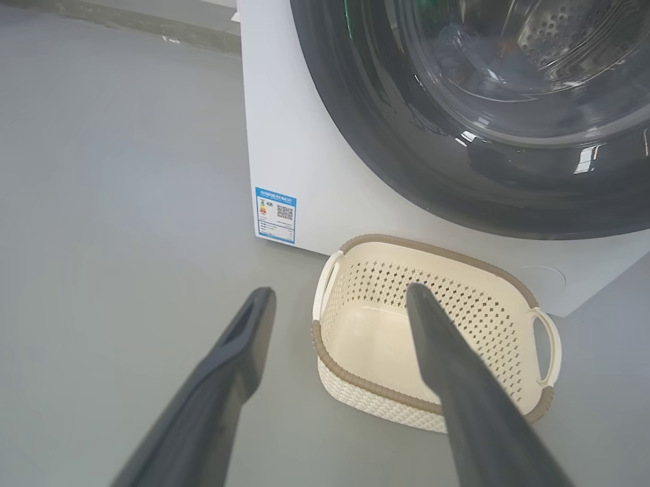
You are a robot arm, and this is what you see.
> Say the depth of the washing machine at (296, 135).
Somewhere near 41.7 centimetres.
> Quick one: point (504, 101) or point (64, 430), which is farther out from the camera?
Farther: point (64, 430)
> How far off is point (5, 434) from whoever took this picture?
Point (5, 434) sits about 38.6 centimetres away.
